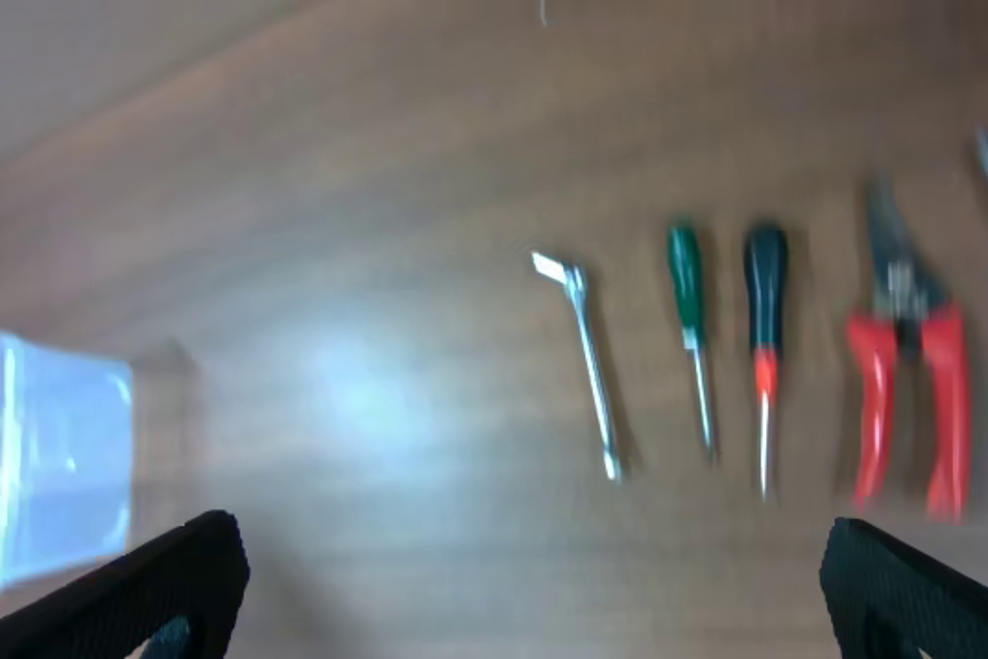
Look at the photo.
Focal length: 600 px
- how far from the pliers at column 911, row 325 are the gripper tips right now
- 0.280 meters
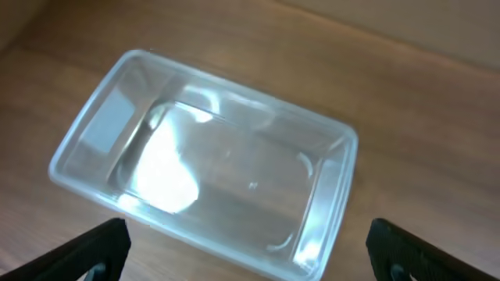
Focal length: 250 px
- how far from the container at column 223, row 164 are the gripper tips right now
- 0.296 meters
